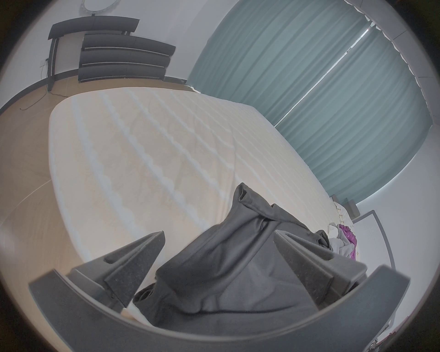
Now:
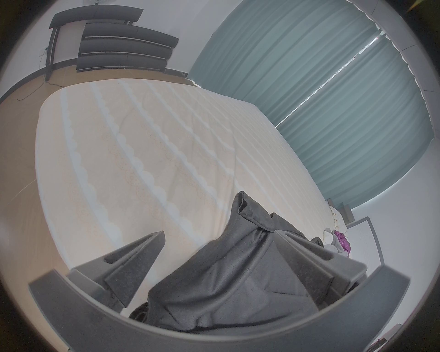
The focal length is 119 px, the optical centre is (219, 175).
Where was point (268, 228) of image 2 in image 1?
[268, 215]
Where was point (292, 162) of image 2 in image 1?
[292, 159]
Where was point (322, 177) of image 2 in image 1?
[325, 173]
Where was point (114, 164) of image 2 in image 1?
[127, 159]
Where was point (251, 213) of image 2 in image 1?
[251, 200]
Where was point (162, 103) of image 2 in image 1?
[166, 108]
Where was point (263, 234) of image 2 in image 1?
[265, 223]
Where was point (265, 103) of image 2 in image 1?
[264, 103]
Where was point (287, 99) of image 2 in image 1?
[284, 98]
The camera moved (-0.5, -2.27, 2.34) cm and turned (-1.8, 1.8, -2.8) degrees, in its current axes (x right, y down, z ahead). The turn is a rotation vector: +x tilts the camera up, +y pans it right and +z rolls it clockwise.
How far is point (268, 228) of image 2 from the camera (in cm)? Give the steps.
In image 1: (268, 215)
Lens distortion: too large to triangulate
Estimated depth: about 21.1 cm
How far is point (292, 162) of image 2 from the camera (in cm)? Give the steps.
In image 1: (292, 159)
Lens distortion: too large to triangulate
Estimated depth: about 75.5 cm
